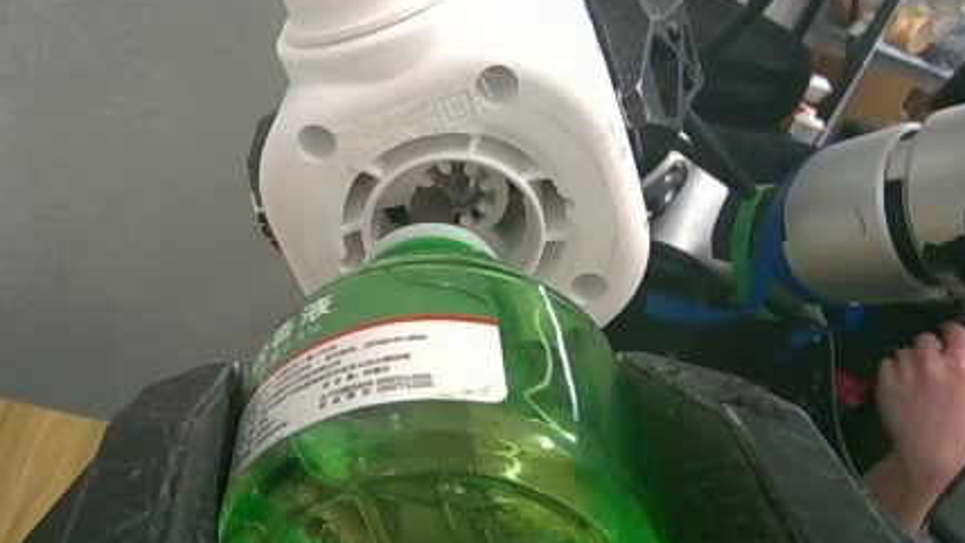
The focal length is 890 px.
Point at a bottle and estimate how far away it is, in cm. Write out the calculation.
Position in the image: (440, 539)
Endpoints: (222, 527), (623, 419)
Apparent size = √((623 - 222)² + (527 - 419)²) = 415 px
Real size ≈ 4.0 cm
Distance = focal length · real size / apparent size = 890 · 4.0 / 415 = 8.6 cm
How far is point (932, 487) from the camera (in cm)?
81.4
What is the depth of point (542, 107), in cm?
11.8
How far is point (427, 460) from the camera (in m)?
0.077
